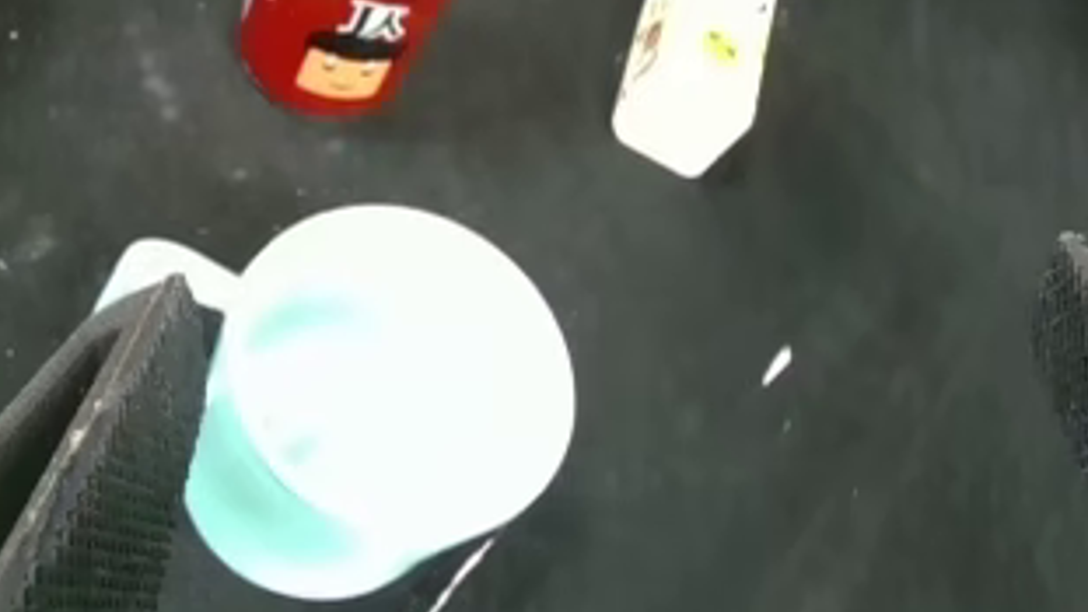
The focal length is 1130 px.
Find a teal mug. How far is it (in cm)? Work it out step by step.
Location: (376, 393)
Opposite edges: (288, 231), (437, 555)
Size in the image = √((437 - 288)² + (555 - 231)²) = 357 px
True size ≈ 7.7 cm
Distance from the camera = focal length × true size / size in the image = 1130 × 7.7 / 357 = 24.4 cm
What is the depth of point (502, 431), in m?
0.250
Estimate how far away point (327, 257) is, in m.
0.248
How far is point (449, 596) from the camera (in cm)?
33.0
